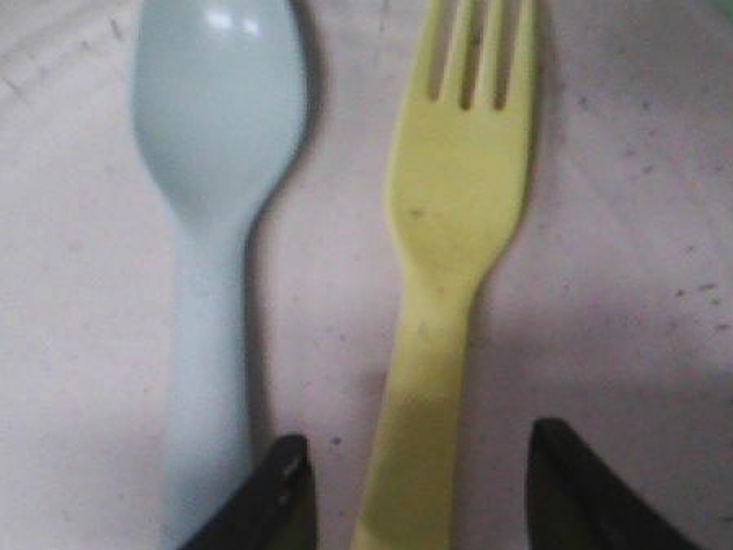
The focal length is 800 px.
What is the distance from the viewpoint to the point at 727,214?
14.1cm

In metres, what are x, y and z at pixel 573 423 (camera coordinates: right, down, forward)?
(0.038, 0.027, 0.146)

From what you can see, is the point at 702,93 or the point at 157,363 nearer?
the point at 702,93

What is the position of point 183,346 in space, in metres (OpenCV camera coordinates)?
(-0.033, 0.013, 0.147)

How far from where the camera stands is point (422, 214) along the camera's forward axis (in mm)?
145

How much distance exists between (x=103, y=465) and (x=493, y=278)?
8.2cm

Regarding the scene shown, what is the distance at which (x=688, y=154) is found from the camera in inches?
5.64

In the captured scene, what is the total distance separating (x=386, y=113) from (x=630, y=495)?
8.9 centimetres

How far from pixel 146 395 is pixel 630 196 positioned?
0.325ft

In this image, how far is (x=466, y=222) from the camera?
14.4 cm

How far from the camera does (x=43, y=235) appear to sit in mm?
162

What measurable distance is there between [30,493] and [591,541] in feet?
0.383

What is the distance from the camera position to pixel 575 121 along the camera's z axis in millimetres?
151

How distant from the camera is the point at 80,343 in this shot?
159 mm

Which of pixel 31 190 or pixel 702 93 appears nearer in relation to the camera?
pixel 702 93

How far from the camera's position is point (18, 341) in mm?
161

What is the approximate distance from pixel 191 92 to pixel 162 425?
6.2 centimetres

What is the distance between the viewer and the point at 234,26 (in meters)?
0.153

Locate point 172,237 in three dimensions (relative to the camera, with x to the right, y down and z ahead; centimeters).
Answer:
(-3.7, -0.7, 15.7)

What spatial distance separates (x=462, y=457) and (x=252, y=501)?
0.063 metres
